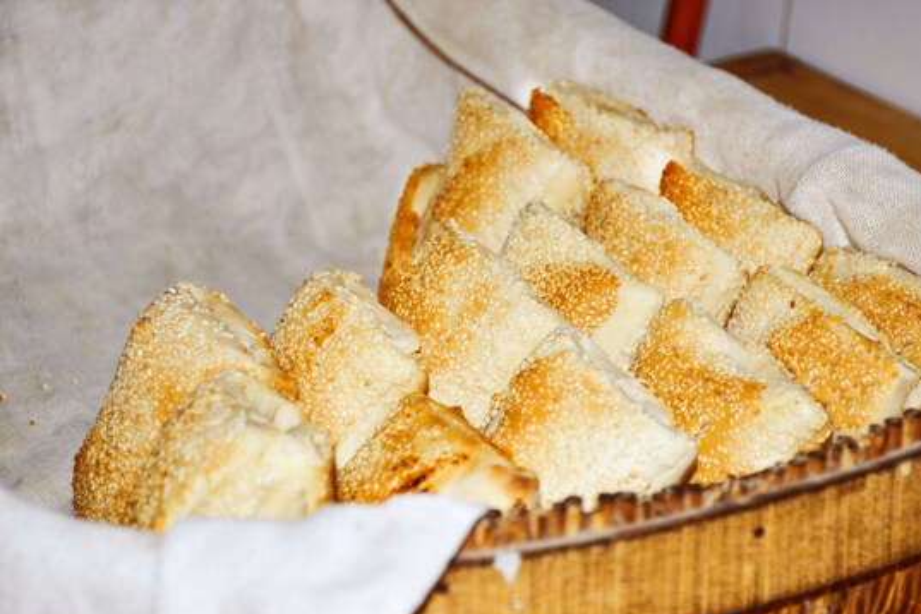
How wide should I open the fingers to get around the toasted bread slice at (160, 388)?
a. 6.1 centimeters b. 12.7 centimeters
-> a.
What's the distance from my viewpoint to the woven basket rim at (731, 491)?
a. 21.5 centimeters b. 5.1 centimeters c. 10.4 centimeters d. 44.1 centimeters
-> d.
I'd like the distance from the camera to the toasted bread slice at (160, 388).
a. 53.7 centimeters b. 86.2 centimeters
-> a.
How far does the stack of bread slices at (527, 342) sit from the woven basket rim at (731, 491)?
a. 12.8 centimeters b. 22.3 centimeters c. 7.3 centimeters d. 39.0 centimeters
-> a.
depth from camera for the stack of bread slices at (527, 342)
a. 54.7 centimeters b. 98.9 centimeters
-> a.
